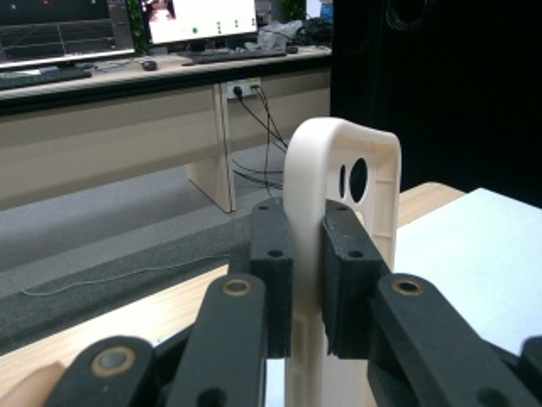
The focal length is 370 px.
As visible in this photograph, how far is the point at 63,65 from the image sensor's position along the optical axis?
5.405 feet

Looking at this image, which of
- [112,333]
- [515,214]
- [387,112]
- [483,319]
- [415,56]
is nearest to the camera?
[483,319]

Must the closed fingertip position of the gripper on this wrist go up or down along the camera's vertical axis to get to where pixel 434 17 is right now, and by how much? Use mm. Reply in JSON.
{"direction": "up", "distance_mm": 606}

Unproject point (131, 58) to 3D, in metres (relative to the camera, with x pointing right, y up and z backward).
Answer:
(-0.675, 0.699, -1.762)

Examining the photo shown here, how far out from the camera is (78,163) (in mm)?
1523

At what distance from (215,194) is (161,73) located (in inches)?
33.22

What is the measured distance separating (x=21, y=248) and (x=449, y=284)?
2012 mm

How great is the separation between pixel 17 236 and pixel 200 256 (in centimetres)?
104.2

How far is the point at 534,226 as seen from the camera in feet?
1.78

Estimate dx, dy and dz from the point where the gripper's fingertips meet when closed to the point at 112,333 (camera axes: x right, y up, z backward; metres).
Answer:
(-0.197, -0.147, -0.320)

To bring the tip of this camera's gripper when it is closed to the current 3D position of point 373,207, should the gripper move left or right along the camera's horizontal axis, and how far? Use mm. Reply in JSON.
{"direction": "right", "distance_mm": 44}

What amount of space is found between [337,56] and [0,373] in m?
1.35

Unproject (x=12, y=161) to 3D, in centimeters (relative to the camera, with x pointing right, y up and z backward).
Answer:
(-99.2, 15.9, -139.3)

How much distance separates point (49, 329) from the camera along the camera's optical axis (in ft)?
4.40

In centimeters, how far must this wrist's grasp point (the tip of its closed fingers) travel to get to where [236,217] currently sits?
186.8

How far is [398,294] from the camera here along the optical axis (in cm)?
6.9

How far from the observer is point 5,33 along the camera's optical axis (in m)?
1.52

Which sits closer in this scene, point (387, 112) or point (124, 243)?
point (387, 112)

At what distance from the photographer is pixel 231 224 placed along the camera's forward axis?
1905mm

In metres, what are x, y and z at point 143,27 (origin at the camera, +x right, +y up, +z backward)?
(-0.613, 0.841, -1.749)

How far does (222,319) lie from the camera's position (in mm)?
62

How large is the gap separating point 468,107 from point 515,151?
200mm

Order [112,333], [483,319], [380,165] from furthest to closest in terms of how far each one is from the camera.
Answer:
[112,333] > [483,319] > [380,165]

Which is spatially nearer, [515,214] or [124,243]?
[515,214]

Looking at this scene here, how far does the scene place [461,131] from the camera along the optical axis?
122.5cm

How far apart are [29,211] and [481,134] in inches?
91.79

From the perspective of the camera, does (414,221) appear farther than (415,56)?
No
